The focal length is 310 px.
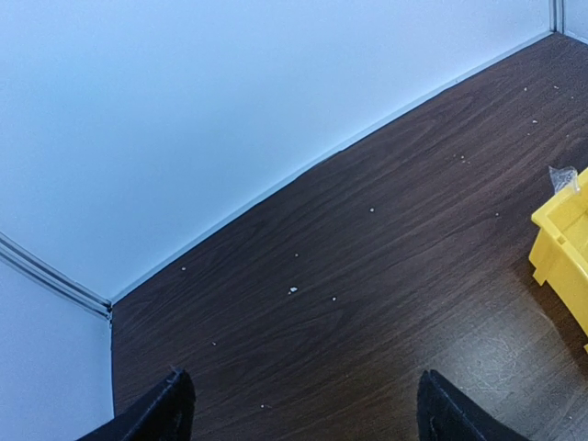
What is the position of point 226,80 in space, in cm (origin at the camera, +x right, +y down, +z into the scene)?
(-10.0, -19.9, 37.1)

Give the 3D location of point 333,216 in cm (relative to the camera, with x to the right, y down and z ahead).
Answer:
(4.2, -1.8, 40.4)

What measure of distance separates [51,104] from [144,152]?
156 millimetres

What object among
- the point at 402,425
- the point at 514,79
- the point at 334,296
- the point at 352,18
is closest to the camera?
the point at 402,425

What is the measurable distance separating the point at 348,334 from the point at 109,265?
452 millimetres

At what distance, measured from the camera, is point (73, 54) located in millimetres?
269

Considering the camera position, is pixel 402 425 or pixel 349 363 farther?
pixel 349 363

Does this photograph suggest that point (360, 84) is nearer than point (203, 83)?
No

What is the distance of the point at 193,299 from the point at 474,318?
37.0 centimetres

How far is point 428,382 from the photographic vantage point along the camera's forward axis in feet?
0.279

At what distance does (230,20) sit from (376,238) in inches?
12.82

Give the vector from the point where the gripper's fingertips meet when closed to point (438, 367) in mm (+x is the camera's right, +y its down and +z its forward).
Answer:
(126, 74, 155)

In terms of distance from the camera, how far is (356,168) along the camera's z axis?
436 mm

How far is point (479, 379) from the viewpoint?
0.224m

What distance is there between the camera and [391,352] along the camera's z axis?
27.6 centimetres

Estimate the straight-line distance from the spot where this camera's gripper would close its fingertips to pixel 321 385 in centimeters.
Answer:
22.1

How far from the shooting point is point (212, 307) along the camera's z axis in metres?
0.407

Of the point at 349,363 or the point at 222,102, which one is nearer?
the point at 349,363

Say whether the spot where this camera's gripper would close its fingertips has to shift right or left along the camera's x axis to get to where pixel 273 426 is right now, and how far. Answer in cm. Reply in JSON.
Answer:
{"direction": "left", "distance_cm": 3.1}

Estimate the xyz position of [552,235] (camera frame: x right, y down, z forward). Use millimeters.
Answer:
(196, 4, 188)

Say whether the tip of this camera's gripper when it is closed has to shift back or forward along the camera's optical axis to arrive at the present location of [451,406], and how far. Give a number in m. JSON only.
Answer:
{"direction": "back", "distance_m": 0.026}

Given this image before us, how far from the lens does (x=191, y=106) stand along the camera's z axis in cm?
37.8

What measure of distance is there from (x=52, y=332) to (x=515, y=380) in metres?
0.661

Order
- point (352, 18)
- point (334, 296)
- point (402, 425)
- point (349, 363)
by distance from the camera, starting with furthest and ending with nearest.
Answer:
1. point (352, 18)
2. point (334, 296)
3. point (349, 363)
4. point (402, 425)

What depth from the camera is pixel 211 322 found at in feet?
1.289

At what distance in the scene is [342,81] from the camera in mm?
423

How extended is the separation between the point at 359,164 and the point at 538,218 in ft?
0.895
